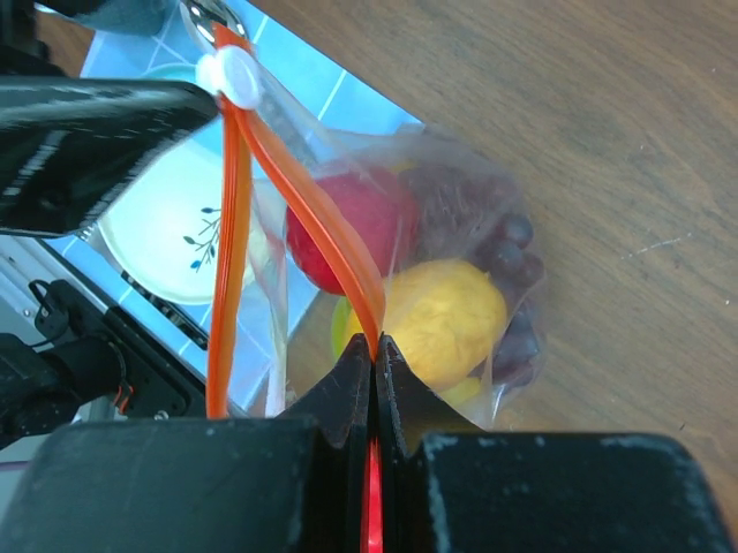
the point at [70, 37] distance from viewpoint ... 41.9 centimetres
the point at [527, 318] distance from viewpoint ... 34.2 centimetres
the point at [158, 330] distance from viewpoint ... 44.5 centimetres
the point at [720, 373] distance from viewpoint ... 31.1 centimetres
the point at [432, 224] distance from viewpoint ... 32.1 centimetres
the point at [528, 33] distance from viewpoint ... 30.9 centimetres
